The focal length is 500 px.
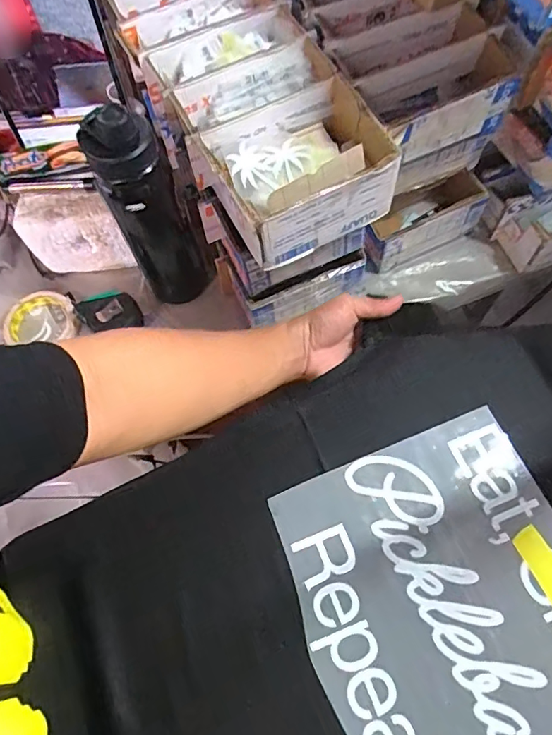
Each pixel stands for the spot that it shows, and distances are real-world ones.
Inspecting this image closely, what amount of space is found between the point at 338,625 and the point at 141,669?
0.580ft

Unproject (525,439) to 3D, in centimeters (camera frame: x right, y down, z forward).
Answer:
(22.4, 6.5, 44.8)

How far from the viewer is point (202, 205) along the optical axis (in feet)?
1.82

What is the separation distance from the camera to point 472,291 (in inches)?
26.73

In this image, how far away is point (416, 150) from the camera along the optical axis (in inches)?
21.06

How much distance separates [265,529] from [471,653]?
0.633 ft

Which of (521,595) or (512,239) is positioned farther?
(512,239)

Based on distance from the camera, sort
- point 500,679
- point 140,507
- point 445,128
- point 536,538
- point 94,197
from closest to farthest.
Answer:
point 500,679 < point 536,538 < point 140,507 < point 445,128 < point 94,197

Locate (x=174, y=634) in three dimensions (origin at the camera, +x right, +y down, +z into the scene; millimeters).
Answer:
(-90, 237, 442)

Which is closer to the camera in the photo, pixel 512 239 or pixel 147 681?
pixel 147 681

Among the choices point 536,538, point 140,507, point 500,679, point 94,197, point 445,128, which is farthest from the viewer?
point 94,197

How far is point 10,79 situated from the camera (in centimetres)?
62.5

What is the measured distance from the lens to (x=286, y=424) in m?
0.48

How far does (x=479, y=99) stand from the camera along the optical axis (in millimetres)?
501

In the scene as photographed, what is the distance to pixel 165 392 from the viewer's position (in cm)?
37.8

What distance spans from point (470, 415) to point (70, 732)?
0.43 m

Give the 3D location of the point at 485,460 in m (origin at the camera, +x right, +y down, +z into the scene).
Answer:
(0.186, 0.083, 0.444)

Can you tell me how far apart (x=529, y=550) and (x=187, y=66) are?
0.59 m

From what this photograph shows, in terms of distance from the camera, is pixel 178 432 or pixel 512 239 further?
pixel 512 239

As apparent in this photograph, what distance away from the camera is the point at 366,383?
49.3 cm

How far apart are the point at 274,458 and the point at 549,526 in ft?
0.80

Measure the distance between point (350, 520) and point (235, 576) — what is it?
0.393 ft

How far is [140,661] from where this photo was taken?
0.43 m
